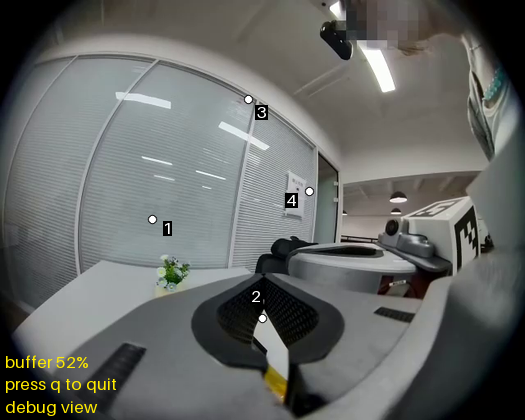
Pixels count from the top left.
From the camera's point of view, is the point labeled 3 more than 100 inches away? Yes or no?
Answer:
No
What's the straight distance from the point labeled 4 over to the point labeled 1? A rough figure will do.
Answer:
66 inches
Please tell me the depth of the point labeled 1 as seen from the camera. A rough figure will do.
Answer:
25 inches
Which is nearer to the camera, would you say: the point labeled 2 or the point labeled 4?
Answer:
The point labeled 2
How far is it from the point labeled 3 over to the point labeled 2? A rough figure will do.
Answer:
70 inches
